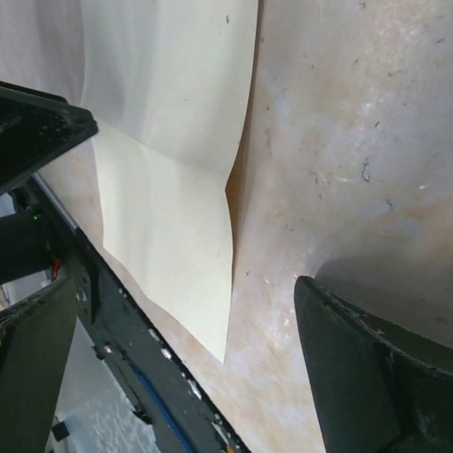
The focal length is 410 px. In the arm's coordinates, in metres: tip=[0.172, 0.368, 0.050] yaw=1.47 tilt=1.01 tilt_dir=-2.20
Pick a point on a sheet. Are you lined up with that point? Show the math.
Sheet: at (170, 49)
Where the gripper would land if lowered straight down: (260, 256)
Error right in the picture ≈ -0.059 m
Error up in the picture ≈ 0.077 m
Picture right, in the arm's axes = (cos(yaw), sin(yaw)) = (cos(1.47), sin(1.47)) = (0.101, 0.995)
Picture up, in the arm's axes = (-sin(yaw), cos(yaw)) = (-0.995, 0.101)
Move = error right × picture right + error up × picture up = -0.059 × (0.101, 0.995) + 0.077 × (-0.995, 0.101) = (-0.083, -0.051) m
New position = tip + move = (0.172, 0.368) + (-0.083, -0.051) = (0.089, 0.317) m
Length of the move = √((-0.083)² + (-0.051)²) = 0.097 m
Lined up (within 0.02 m)? 0.097 ≥ 0.02, so no
